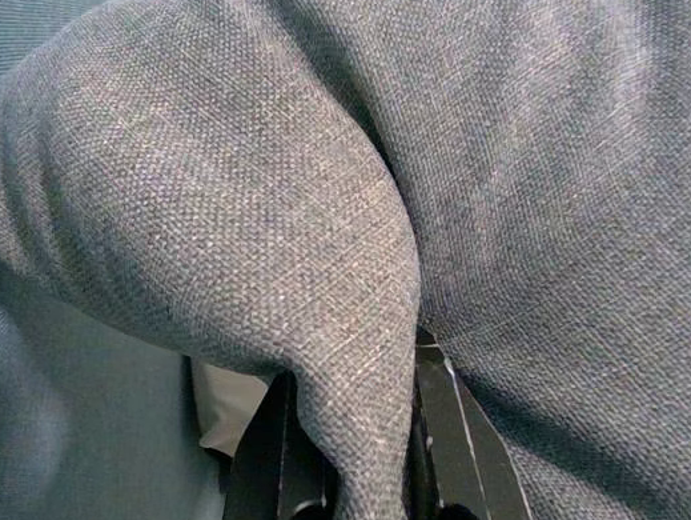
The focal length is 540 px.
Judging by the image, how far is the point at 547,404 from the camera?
8.4 cm

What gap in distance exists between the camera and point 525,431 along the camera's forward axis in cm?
8.6

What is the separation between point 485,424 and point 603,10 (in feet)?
0.264

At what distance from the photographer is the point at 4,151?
12.3 cm

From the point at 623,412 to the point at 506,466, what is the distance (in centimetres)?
2.4

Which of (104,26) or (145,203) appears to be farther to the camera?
(104,26)

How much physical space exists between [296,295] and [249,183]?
2.0 centimetres

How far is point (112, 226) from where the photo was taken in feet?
0.282

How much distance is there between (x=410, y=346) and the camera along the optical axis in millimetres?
75

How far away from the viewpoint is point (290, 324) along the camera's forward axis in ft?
0.234

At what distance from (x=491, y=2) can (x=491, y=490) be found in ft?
0.272

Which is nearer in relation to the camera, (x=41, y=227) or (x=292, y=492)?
(x=292, y=492)

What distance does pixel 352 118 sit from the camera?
0.095 meters

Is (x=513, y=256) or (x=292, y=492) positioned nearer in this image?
(x=292, y=492)

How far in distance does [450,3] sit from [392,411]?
7.3 centimetres

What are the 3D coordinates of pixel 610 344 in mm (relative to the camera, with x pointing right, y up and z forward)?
(40, -13, 84)

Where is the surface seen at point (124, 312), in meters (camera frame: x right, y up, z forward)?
(-0.038, -0.009, 0.092)

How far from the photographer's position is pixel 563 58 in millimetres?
100

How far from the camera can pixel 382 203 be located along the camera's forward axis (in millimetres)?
86

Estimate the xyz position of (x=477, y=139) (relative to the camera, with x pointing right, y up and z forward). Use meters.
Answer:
(0.023, 0.021, 0.096)

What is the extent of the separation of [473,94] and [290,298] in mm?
51
